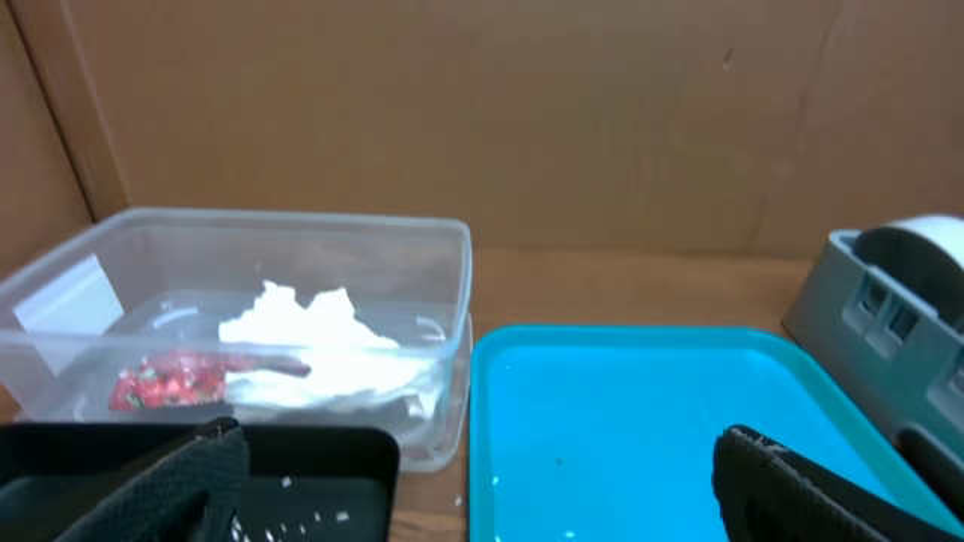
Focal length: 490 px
**relative position of the black tray located at x=323, y=467 wrt fingertips in gripper coords
Answer in m. Answer in JSON. Use signs: + is right and down and forward.**
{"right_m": -0.11, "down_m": 0.19, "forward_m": 0.16}

**What advance is still needed to bring the fingertips level with the teal tray located at x=604, y=404 in m? Answer in JSON.**
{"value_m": 0.24}

**Is the tool tip left of the teal tray located at x=604, y=404? Answer in JSON.**
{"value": true}

